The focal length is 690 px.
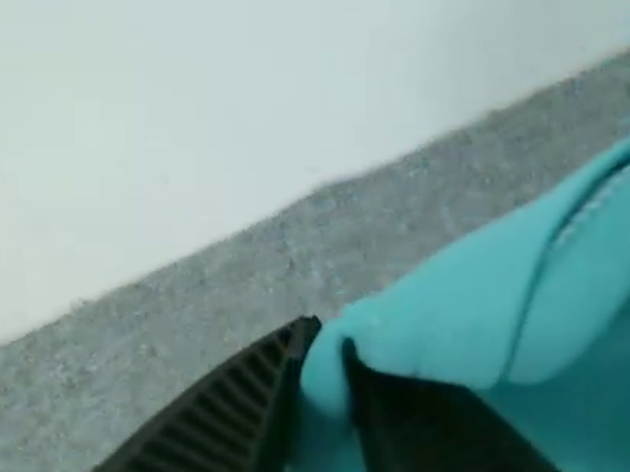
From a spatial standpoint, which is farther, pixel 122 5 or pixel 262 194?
pixel 262 194

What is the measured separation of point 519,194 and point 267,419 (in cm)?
26.6

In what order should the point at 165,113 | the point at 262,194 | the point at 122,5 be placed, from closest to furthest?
the point at 122,5
the point at 165,113
the point at 262,194

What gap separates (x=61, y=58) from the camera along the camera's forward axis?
0.339m

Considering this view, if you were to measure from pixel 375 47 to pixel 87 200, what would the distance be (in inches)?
7.38

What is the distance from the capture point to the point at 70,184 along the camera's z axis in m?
0.398

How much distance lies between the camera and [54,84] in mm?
349

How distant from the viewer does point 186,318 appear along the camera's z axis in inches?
16.27

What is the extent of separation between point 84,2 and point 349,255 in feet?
0.586

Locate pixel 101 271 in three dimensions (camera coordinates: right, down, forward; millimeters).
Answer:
(-136, 23, 452)

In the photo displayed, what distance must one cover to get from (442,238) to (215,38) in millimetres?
150

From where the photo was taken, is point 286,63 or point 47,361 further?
point 47,361

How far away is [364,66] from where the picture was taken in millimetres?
355

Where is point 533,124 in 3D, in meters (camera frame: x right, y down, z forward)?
(0.117, -0.060, 0.360)

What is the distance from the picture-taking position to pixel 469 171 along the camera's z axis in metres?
0.365

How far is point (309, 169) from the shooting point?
0.404 m

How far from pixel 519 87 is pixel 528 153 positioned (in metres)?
0.043

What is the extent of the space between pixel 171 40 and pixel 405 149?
5.62 inches

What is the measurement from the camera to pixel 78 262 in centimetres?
44.4

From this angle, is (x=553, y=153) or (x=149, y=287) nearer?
(x=553, y=153)

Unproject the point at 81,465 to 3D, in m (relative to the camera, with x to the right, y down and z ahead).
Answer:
(-0.128, 0.126, 0.394)

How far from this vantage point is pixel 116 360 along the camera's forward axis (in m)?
0.425

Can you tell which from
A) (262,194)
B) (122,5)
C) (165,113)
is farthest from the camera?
(262,194)
